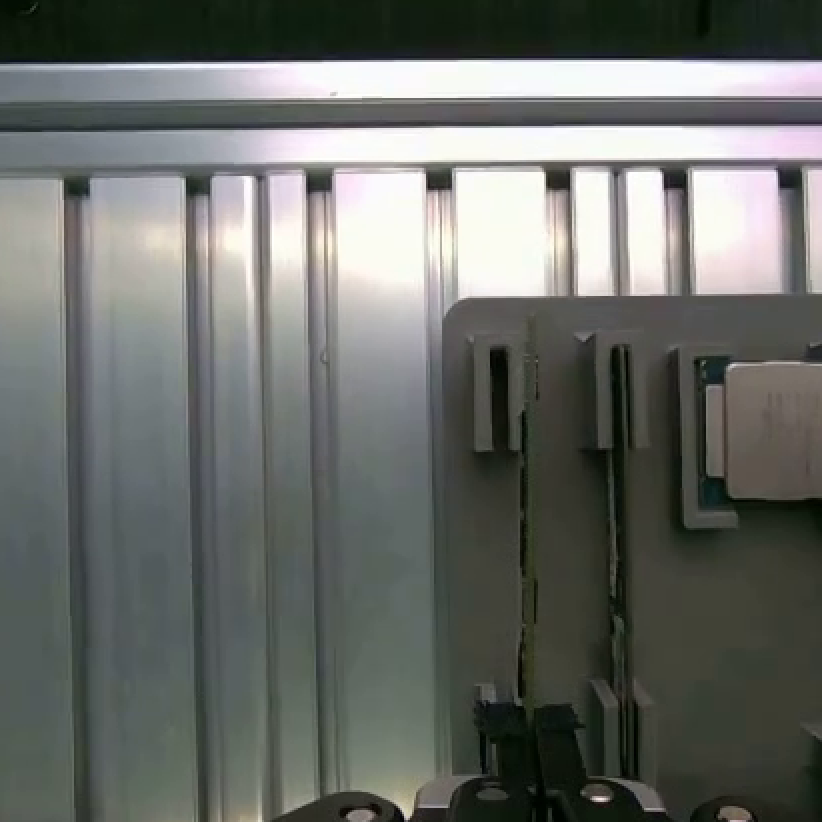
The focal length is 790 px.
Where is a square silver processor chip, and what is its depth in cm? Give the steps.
Location: (791, 443)
Endpoints: (782, 362), (782, 500)
Span in the image = 500 - 362 = 138 px
Real span ≈ 4.3 cm
Distance = focal length × real span / span in the image = 790 × 4.3 / 138 = 24.6 cm
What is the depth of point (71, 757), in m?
0.252
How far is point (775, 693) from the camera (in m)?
0.256
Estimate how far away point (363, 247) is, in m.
0.261
